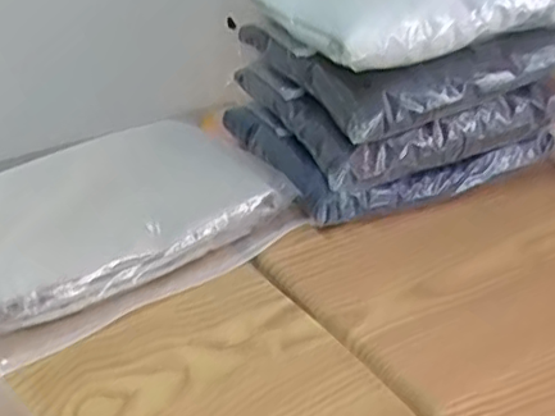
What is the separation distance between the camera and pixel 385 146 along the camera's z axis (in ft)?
2.375

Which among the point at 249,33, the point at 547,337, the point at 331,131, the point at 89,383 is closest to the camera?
the point at 89,383

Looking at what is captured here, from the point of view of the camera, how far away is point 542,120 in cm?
80.5

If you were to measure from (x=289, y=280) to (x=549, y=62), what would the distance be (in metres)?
0.333

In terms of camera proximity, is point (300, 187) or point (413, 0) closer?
point (413, 0)

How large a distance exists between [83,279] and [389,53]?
0.325 m

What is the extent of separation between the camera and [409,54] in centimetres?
67.5

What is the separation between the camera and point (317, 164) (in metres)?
0.731

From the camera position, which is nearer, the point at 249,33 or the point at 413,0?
the point at 413,0

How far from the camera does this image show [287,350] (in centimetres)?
59.9

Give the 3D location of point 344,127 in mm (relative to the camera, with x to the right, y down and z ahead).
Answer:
(60, -73, 688)

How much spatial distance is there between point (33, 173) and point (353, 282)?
298mm

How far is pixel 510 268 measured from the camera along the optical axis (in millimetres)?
714

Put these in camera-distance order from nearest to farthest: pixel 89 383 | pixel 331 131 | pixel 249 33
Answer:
pixel 89 383 < pixel 331 131 < pixel 249 33

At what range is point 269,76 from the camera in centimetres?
79.1

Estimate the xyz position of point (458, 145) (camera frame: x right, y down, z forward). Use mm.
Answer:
(177, -61, 744)

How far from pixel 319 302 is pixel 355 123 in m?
0.161

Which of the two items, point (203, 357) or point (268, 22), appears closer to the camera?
point (203, 357)

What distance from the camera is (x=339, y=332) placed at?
0.618 m

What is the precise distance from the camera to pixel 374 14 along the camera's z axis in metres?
0.654

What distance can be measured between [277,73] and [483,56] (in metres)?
0.201

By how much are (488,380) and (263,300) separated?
7.82 inches

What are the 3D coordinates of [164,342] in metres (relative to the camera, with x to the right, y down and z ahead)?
(-0.089, 0.106, 0.591)
